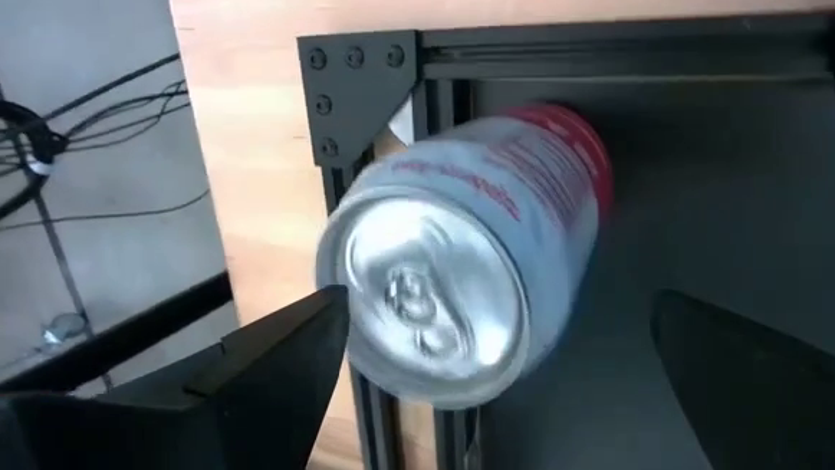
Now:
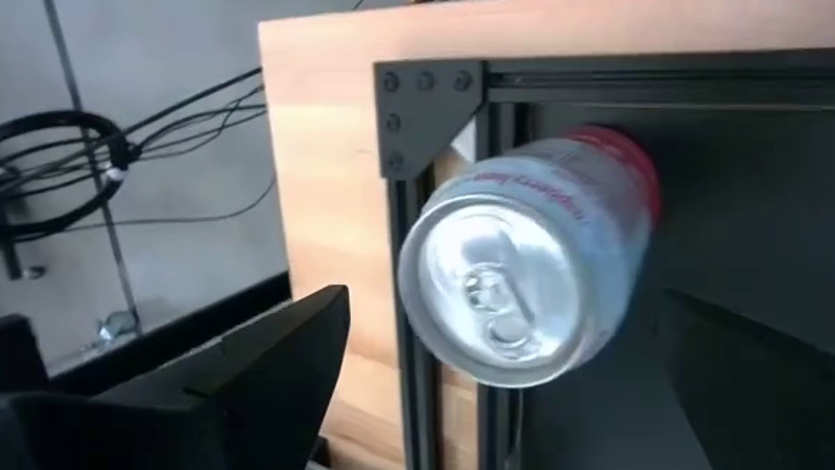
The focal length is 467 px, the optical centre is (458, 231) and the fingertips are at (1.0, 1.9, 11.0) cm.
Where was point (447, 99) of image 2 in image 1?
[380, 77]
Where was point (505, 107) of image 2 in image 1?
[442, 84]
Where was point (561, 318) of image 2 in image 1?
[494, 325]
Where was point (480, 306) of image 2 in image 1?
[405, 312]
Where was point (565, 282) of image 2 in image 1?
[497, 285]
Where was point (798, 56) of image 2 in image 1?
[752, 22]
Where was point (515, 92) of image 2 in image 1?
[452, 68]
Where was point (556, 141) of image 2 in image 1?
[497, 120]
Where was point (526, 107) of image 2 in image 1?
[467, 83]
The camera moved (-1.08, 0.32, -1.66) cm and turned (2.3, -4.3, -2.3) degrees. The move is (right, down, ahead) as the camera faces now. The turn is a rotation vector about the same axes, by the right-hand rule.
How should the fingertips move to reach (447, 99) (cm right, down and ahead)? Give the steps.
Match in image 1: (380, 77)
Lens distortion: small
Without the rotation = (380, 77) rotated by (-2.3, 4.3, 2.3) degrees = (422, 97)
Parallax in x = 422 − 447 = -25 px
Pixels from centre = 422 − 458 = -36 px
Depth = (focal length × move right − pixels from centre × move ahead) / parallax = (467 × (-1.08) − (-36) × (-1.66)) / (-25) = (-504.36 − 59.76) / (-25) = -564.12 / (-25) = 22.6 cm
Right of the camera = (x − centre x) × depth / focal length = (447 − 458) × 22.6 / 467 = -0.5 cm
Down from the camera = (y − centre y) × depth / focal length = (99 − 231) × 22.6 / 467 = -6.4 cm
From the fingertips = (right, down, depth) − fingertips = (-0.5, -6.4, 22.6) − (1.0, 1.9, 11.0) = (-1.5, -8.3, 11.6) cm
Would the fingertips close on that exact spot? no
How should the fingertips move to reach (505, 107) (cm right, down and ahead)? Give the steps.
Match in image 1: (442, 84)
Lens distortion: small
Without the rotation = (442, 84) rotated by (-2.3, 4.3, 2.3) degrees = (483, 104)
Parallax in x = 483 − 505 = -22 px
Pixels from centre = 483 − 458 = 25 px
Depth = (focal length × move right − pixels from centre × move ahead) / parallax = (467 × (-1.08) − 25 × (-1.66)) / (-22) = (-504.36 − (-41.5)) / (-22) = -462.86 / (-22) = 21.0 cm
Right of the camera = (x − centre x) × depth / focal length = (505 − 458) × 21.0 / 467 = 2.1 cm
Down from the camera = (y − centre y) × depth / focal length = (107 − 231) × 21.0 / 467 = -5.6 cm
From the fingertips = (right, down, depth) − fingertips = (2.1, -5.6, 21.0) − (1.0, 1.9, 11.0) = (1.1, -7.5, 10.0) cm
Would the fingertips close on that exact spot? no
